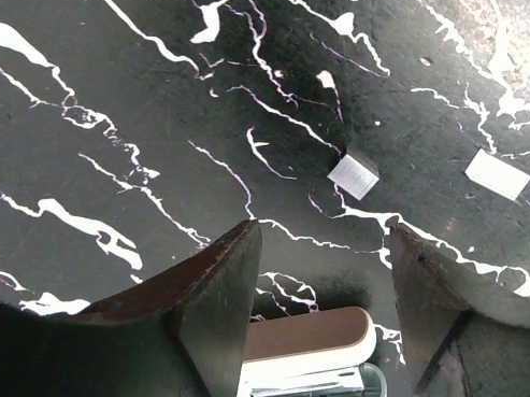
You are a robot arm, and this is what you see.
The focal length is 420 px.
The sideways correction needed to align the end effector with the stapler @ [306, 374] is 0.7 cm to the left.
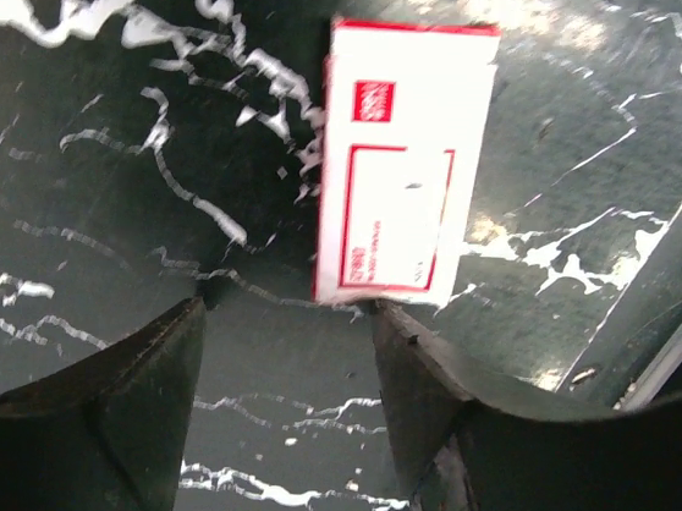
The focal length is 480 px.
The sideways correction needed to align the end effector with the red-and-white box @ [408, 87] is 2.9 cm to the right.
